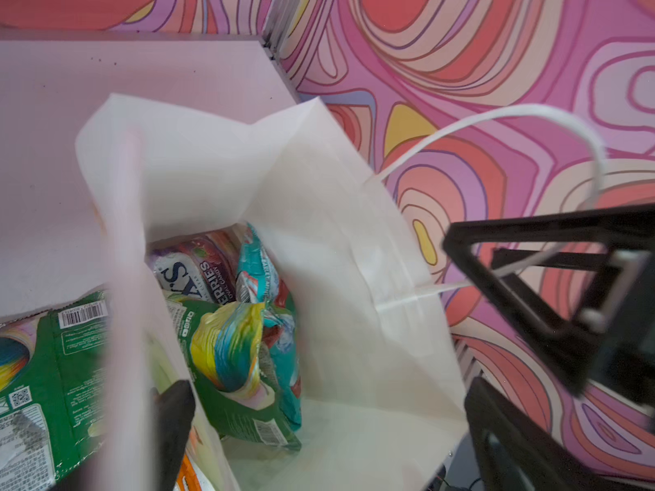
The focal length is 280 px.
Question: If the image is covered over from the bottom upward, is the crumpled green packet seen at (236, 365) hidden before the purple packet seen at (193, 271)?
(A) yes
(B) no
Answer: A

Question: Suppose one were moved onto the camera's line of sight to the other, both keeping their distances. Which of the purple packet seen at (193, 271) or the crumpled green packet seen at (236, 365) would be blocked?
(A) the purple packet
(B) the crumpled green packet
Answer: A

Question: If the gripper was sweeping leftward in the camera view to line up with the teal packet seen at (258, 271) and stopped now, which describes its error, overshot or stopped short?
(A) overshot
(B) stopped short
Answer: B

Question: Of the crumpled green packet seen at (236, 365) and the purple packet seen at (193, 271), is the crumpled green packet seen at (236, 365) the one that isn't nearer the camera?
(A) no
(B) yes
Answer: A

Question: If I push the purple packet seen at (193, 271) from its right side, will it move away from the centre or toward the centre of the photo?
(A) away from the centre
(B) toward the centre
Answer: A

